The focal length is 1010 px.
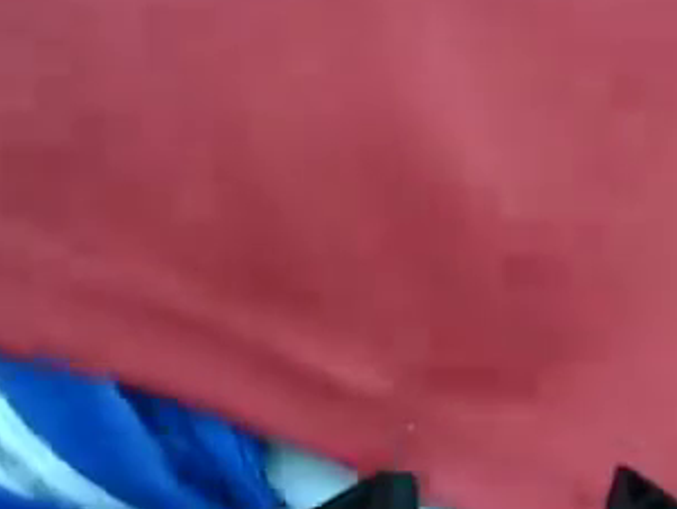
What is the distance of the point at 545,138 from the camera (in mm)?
155

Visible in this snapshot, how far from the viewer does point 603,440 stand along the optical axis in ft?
0.576

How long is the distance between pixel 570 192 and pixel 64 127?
7.5cm

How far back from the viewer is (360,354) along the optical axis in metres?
0.165

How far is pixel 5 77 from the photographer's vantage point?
0.151m

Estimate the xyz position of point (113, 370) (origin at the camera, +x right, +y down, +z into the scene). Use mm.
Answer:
(-34, 18, 158)

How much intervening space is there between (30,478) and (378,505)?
6.3 cm

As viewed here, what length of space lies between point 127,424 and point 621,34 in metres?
0.095

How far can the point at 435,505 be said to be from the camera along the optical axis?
18.2cm

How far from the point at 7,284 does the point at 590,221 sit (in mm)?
88

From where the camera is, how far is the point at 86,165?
154mm

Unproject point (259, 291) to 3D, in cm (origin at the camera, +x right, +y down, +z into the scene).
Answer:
(-1.2, 0.6, 16.0)

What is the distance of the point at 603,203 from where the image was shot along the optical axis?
0.521 ft

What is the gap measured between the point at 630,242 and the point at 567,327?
1.7cm

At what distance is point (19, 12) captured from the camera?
0.485 feet

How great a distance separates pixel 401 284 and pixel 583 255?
0.030m

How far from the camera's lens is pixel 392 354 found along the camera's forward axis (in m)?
0.166

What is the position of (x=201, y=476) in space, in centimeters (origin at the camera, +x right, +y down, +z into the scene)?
(-2.2, 3.6, 16.5)
